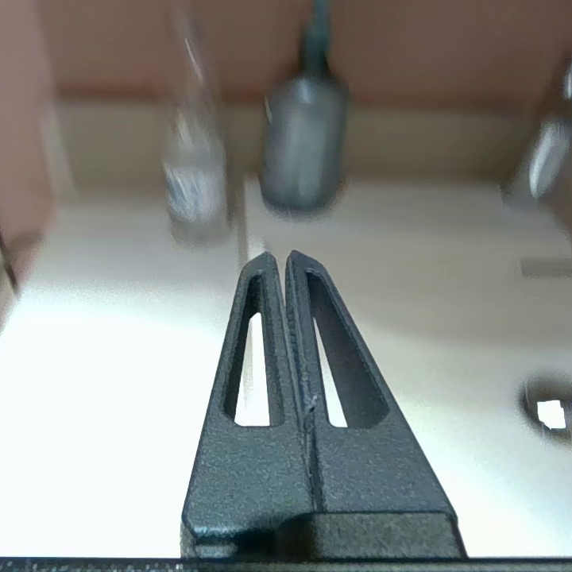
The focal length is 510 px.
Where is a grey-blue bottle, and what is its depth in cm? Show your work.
Location: (307, 104)
Opposite edges: (266, 104), (346, 110)
Span in pixels = sqrt((346 - 266)^2 + (110 - 104)^2) = 80 px
Physical span: about 7.3 cm
Depth = focal length * physical span / span in pixels = 510 * 7.3 / 80 = 46.5 cm
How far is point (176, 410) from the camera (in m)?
0.404
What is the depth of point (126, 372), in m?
0.429
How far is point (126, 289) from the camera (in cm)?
50.9
